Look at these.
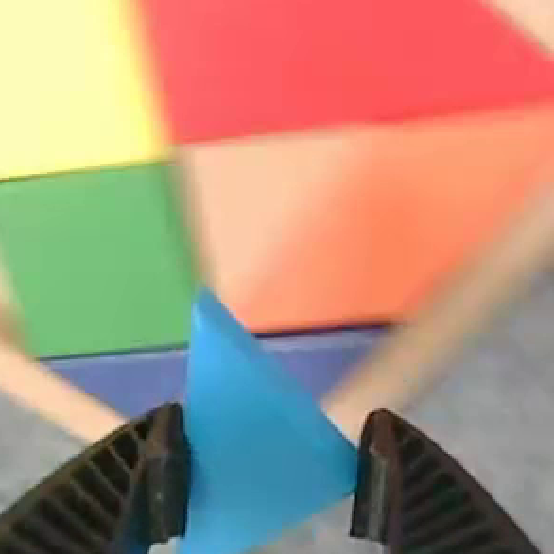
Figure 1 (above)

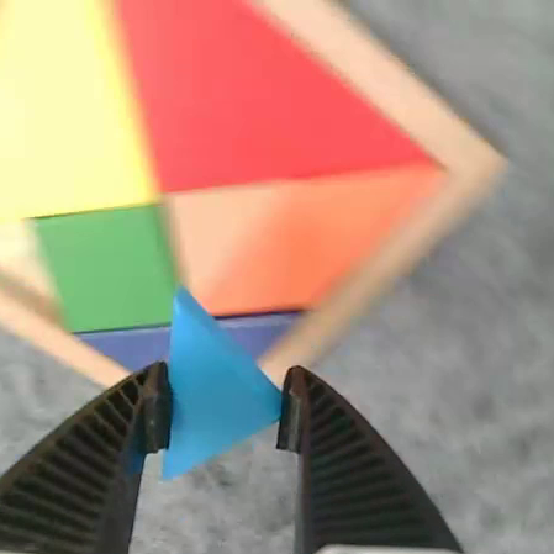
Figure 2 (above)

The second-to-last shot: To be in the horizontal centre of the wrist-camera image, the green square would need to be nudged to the right.
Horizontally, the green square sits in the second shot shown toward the left.
